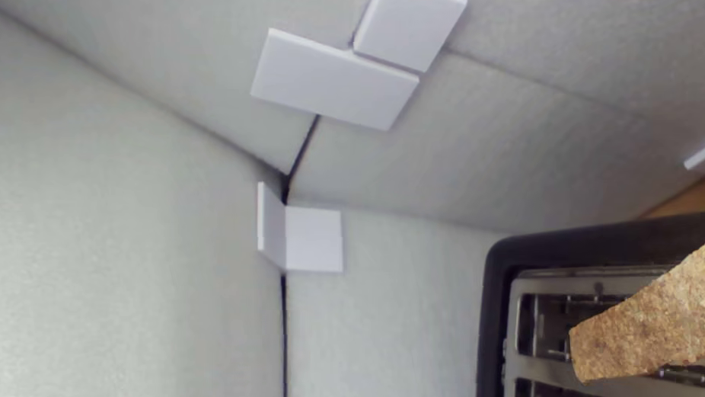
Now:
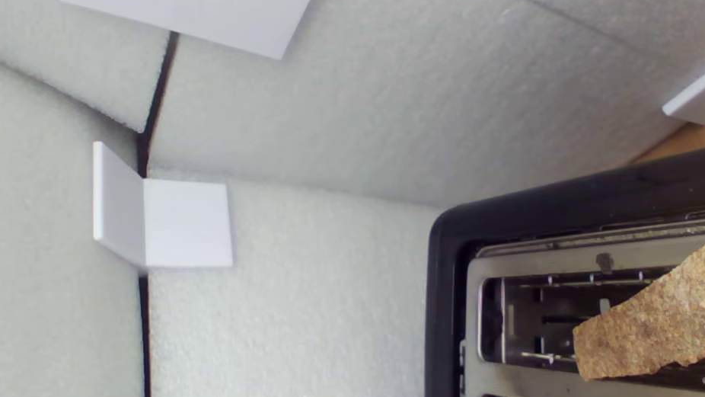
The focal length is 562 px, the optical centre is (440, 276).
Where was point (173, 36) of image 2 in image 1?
[317, 116]
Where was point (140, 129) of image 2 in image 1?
[287, 172]
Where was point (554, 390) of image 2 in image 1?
[571, 379]
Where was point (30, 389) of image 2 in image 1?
[221, 346]
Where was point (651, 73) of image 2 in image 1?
[671, 138]
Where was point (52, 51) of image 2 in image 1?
[241, 126]
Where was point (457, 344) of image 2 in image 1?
[501, 340]
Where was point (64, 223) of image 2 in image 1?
[241, 239]
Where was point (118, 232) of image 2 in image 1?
[270, 244]
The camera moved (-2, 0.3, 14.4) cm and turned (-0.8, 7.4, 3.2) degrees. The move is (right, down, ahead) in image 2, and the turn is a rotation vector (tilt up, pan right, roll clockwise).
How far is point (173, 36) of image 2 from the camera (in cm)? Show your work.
Same point in image 1: (317, 116)
Lens distortion: small
Corrected for the turn = (317, 116) rotated by (0.8, -7.4, -3.2) degrees = (228, 111)
Parallax in y = 111 - 36 = 75 px
Pixels from centre = 111 - 276 = -165 px
Depth = (focal length · move down - pixels from centre · move ahead) / parallax = (562 · 0.3 - (-165) · 14.4) / 75 = (168.6 - (-2376)) / 75 = 2544.6 / 75 = 33.9 cm
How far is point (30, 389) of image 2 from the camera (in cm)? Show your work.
Same point in image 1: (221, 346)
Lens distortion: small
Corrected for the turn = (221, 346) rotated by (0.8, -7.4, -3.2) degrees = (137, 357)
Parallax in x = 137 - 30 = 107 px
Pixels from centre = 137 - 440 = -303 px
Depth = (focal length · move right - pixels from centre · move ahead) / parallax = (562 · (-2) - (-303) · 14.4) / 107 = (-1124 - (-4363.2)) / 107 = 3239.2 / 107 = 30.3 cm
